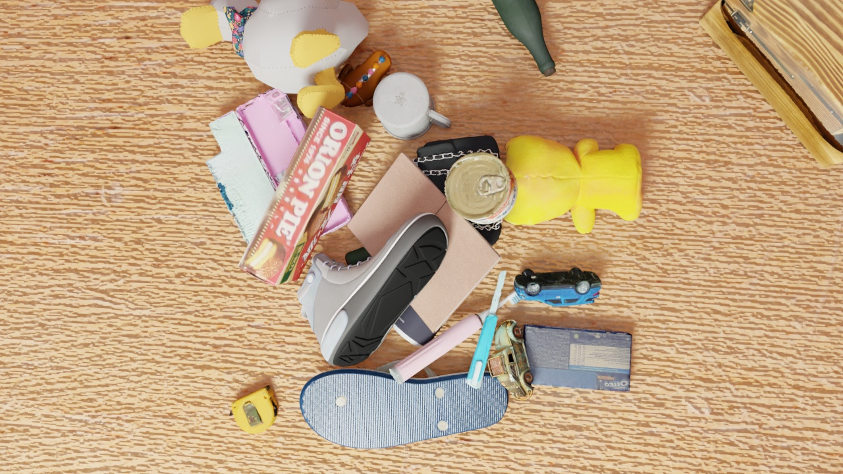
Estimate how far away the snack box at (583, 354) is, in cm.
85.5
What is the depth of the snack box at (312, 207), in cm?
82.1
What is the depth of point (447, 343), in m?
0.83
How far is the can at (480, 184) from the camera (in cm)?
76.2
